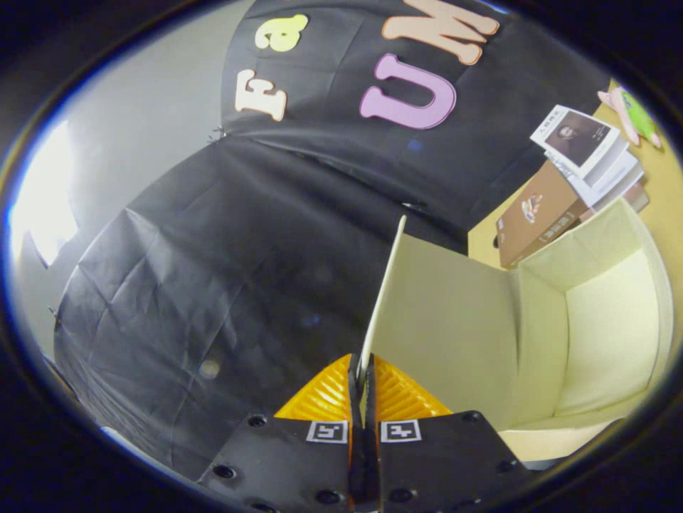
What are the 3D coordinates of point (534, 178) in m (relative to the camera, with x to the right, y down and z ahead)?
(0.480, -0.238, 0.408)

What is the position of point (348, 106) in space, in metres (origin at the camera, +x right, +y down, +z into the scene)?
(0.010, -0.647, 0.705)

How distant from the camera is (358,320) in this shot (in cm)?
65.6

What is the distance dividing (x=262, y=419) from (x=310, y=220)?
0.77 meters

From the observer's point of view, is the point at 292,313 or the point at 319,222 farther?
the point at 319,222

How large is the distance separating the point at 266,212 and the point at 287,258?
216 mm

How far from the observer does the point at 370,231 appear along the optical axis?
2.737 feet

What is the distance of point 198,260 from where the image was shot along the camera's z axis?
0.63 meters

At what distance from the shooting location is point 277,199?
81.4cm

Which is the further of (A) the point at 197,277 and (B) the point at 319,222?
(B) the point at 319,222

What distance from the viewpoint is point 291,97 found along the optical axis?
72.3 cm

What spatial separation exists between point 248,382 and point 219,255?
0.43m

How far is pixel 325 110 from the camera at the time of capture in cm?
74.9

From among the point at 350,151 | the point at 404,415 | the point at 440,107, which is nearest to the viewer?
the point at 404,415

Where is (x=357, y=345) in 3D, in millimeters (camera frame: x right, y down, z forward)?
(41, 287, 616)

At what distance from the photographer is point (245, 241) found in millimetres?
704

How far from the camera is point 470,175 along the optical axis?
756 millimetres

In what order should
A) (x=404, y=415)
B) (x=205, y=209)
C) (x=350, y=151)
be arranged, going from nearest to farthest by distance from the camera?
(x=404, y=415) → (x=205, y=209) → (x=350, y=151)

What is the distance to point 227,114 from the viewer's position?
0.86 metres

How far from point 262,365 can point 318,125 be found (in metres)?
0.99

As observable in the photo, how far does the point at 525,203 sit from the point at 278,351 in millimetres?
780

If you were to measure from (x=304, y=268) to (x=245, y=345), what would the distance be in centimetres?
31.5

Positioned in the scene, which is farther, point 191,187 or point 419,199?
point 419,199
